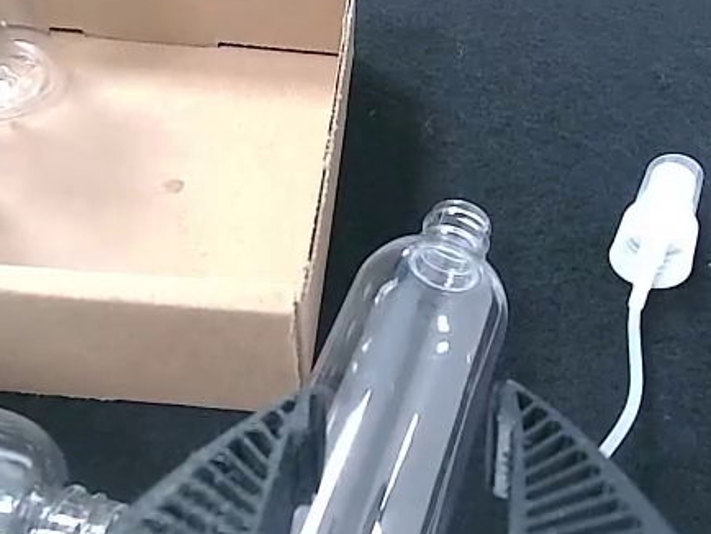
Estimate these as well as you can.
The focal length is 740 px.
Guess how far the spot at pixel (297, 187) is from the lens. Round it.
10 inches
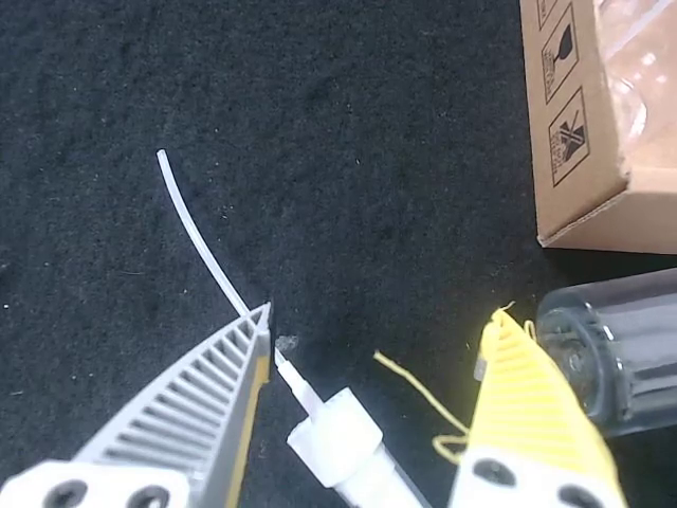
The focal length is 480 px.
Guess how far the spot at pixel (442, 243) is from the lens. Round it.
7 inches
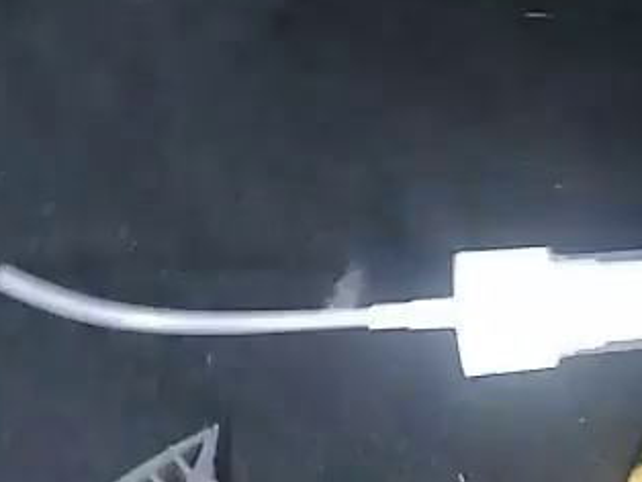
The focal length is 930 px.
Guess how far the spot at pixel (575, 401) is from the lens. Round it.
7 inches
